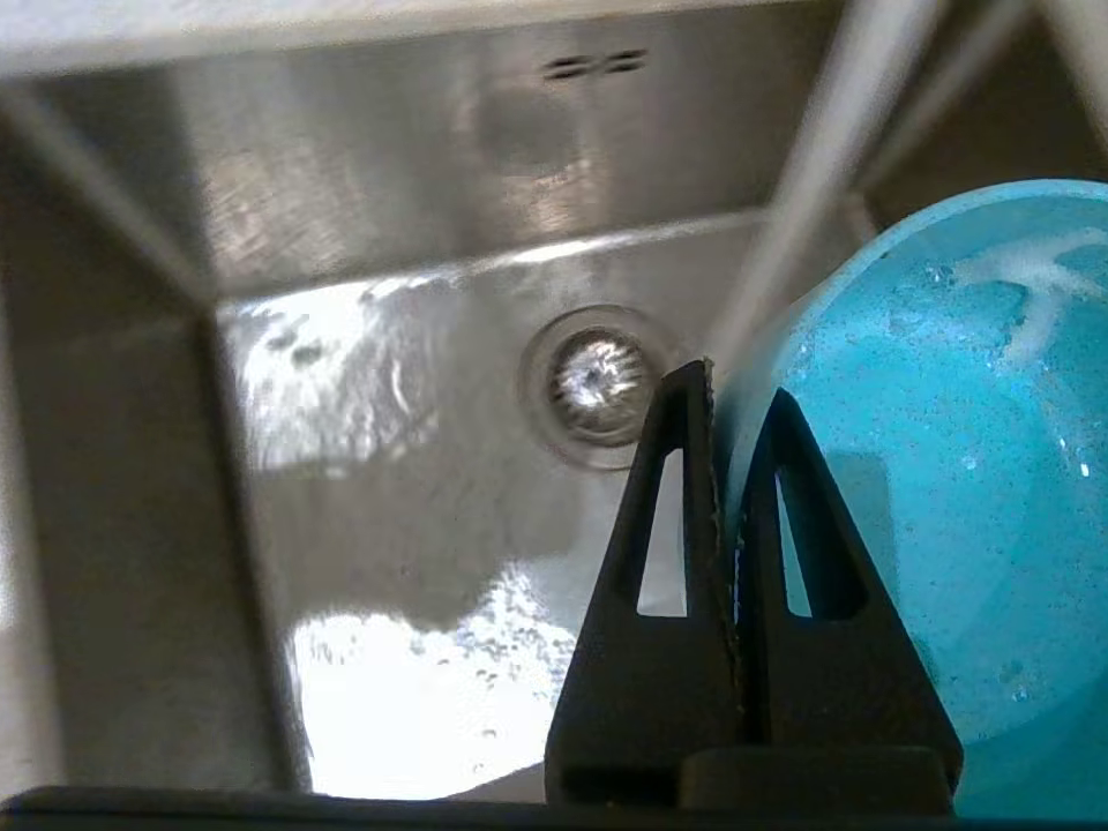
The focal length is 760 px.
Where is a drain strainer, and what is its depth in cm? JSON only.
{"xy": [598, 356], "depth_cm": 52.1}
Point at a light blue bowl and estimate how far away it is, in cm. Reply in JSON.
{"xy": [1090, 428], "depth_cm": 17.3}
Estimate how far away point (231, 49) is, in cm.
32.6
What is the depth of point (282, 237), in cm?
44.4
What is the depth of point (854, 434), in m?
0.170
